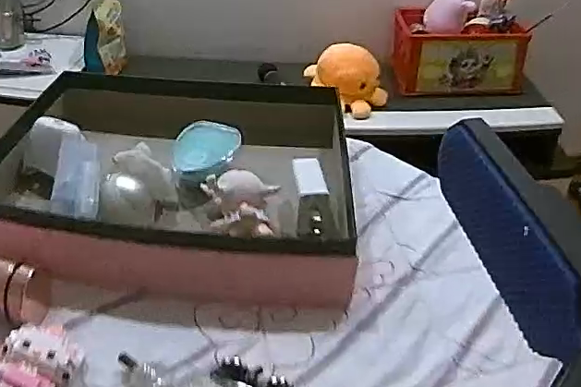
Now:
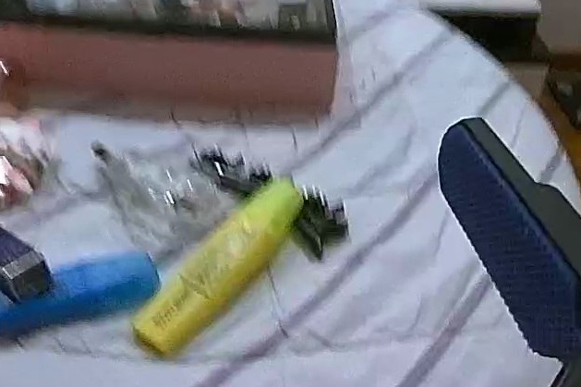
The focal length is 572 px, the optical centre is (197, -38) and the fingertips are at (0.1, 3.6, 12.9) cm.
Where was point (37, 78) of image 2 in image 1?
[61, 275]
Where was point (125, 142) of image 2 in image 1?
[148, 351]
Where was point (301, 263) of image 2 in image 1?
out of view
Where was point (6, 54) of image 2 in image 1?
[29, 254]
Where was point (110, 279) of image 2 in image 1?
out of view
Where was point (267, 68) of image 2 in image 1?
[287, 275]
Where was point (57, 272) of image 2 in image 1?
out of view
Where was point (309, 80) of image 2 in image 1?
[328, 286]
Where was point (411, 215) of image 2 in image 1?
out of view
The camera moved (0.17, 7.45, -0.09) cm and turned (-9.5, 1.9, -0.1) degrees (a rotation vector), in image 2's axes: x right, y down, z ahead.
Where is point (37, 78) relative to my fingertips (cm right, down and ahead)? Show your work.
Same point in image 1: (61, 275)
Lens distortion: too large to triangulate
Depth ≈ 36.4 cm
Right of the camera ≈ -10.6 cm
Down from the camera ≈ 7.7 cm
Offset = (right, down, depth) - fingertips = (-10.6, 7.7, 36.4) - (0.1, 3.6, 12.9) = (-10.7, 4.1, 23.5) cm
Between the fingers? no
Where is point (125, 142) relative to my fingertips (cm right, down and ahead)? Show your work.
Same point in image 1: (148, 351)
Lens distortion: too large to triangulate
Depth ≈ 31.5 cm
Right of the camera ≈ -4.2 cm
Down from the camera ≈ 10.4 cm
Offset = (right, down, depth) - fingertips = (-4.2, 10.4, 31.5) - (0.1, 3.6, 12.9) = (-4.3, 6.8, 18.6) cm
Between the fingers? no
